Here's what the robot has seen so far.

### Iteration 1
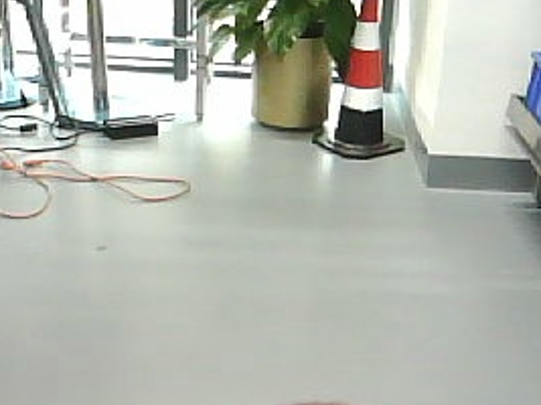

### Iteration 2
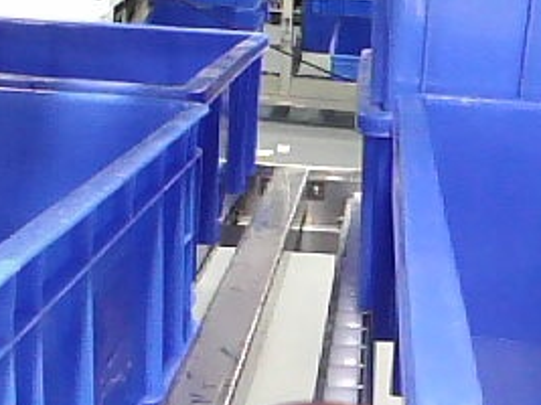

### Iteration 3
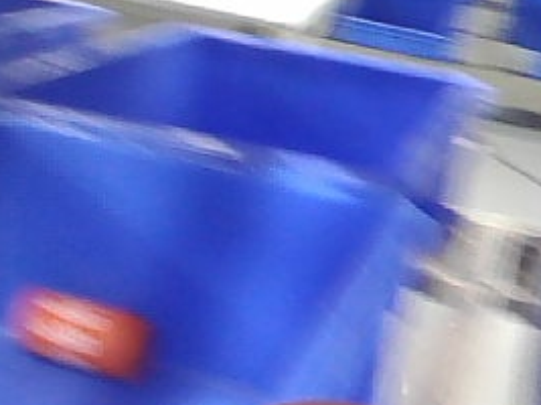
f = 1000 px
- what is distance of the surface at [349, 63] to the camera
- I'd estimate 0.99 m.
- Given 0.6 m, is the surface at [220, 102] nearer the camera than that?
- nope
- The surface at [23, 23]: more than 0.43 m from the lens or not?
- yep
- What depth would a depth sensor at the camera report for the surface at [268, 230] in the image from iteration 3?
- Roughly 0.63 m from the viewpoint.
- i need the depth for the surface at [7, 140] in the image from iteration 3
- That's 0.67 m.
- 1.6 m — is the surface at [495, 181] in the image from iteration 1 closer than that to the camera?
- nope
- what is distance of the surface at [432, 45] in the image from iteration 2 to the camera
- 0.65 m.
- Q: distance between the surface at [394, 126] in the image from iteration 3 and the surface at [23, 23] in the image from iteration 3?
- approx 0.38 m
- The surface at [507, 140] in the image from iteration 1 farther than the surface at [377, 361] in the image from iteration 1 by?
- 0.80 m farther.
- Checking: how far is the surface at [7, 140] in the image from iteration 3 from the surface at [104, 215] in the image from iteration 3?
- The distance is about 0.08 m.
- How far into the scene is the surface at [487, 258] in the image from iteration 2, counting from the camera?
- 0.65 m from the camera.
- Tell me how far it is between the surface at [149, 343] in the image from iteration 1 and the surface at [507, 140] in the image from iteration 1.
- Around 1.31 m, point to point.
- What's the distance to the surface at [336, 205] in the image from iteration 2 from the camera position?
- 1.13 m or so.
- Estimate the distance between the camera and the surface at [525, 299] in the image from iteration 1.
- I'd say 2.41 m.
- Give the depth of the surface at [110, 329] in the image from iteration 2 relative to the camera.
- 0.46 m, roughly.
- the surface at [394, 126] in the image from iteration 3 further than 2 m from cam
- nope
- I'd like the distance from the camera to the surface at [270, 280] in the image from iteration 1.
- About 2.46 m.
